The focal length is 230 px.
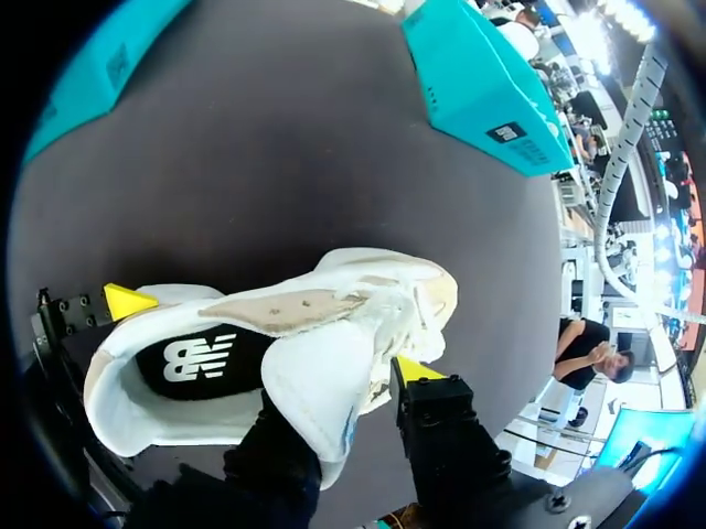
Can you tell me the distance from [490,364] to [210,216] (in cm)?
44.6

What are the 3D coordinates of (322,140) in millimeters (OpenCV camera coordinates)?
(-45, -128, 199)

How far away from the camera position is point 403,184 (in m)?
0.247

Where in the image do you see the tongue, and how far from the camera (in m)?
(321,390), 0.086 m

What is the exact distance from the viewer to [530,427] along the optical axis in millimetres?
1209

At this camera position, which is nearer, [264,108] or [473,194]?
[264,108]

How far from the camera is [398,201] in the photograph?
243 millimetres

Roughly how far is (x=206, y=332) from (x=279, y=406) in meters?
0.082

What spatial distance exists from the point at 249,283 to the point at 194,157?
4.90 inches

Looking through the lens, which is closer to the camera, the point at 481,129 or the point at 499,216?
the point at 481,129

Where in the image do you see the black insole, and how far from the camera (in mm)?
(204,357), 115 mm

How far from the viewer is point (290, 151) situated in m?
0.184

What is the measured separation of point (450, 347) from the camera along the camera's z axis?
0.947 ft

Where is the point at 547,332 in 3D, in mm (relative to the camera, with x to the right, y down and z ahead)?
(540, 184, 531)

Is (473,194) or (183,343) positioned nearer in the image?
(183,343)

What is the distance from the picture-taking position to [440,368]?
0.280m

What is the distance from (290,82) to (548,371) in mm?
1013

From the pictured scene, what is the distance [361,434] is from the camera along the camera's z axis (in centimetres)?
22.1

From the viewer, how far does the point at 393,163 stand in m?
0.240
